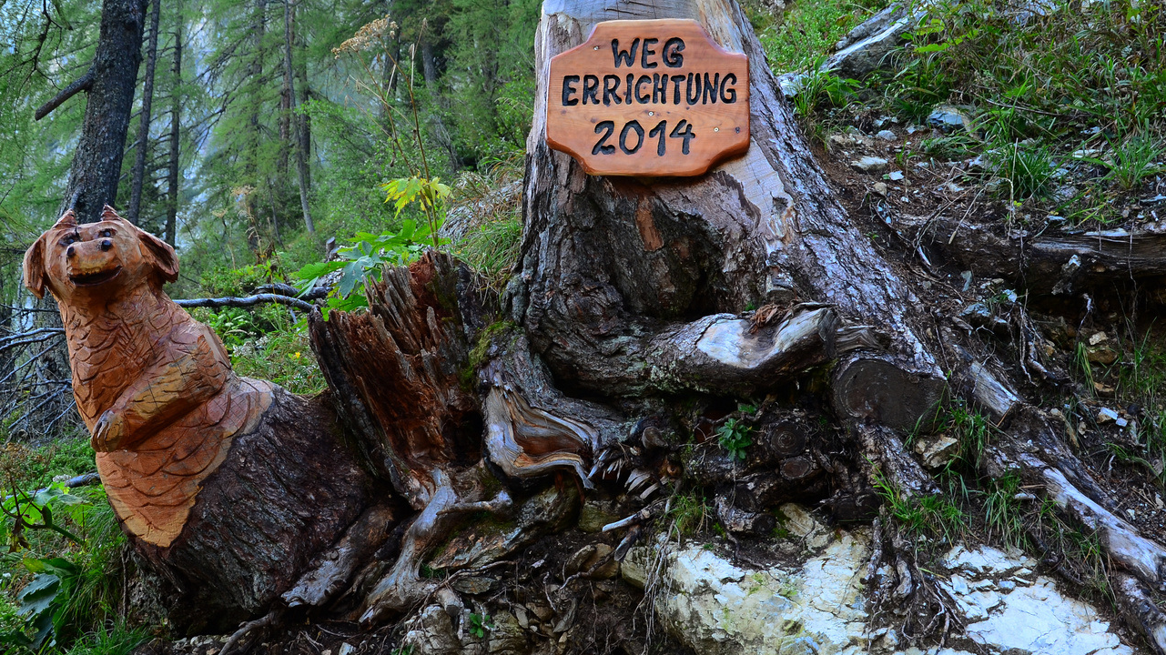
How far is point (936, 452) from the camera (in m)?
3.023
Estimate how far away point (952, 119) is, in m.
4.742
